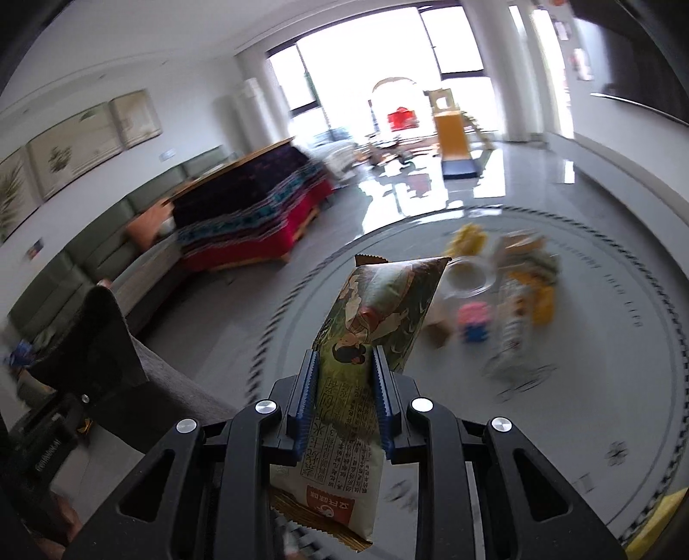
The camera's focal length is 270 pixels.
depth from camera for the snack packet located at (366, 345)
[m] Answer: 0.11
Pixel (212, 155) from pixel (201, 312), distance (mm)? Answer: 2189
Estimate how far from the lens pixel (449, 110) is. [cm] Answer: 239
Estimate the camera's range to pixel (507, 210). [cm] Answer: 54
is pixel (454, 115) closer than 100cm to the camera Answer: no
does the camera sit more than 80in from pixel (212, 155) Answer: yes
